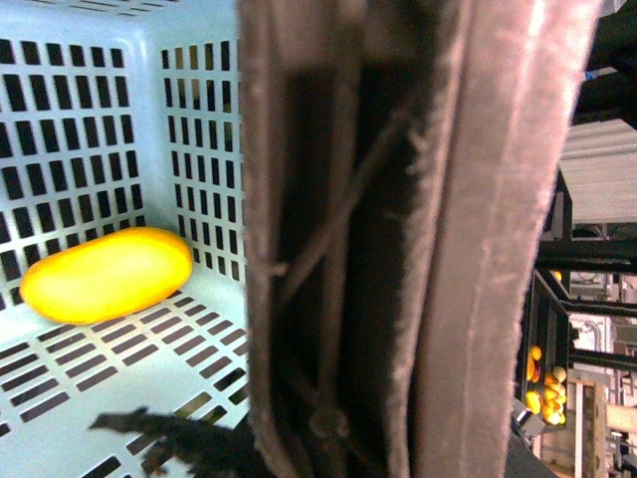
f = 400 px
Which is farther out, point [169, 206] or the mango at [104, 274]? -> point [169, 206]
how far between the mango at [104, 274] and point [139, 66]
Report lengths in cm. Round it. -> 15
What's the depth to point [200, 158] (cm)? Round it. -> 30
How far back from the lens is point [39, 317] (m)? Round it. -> 0.28
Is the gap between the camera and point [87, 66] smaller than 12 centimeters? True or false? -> False.
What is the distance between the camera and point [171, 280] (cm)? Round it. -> 30
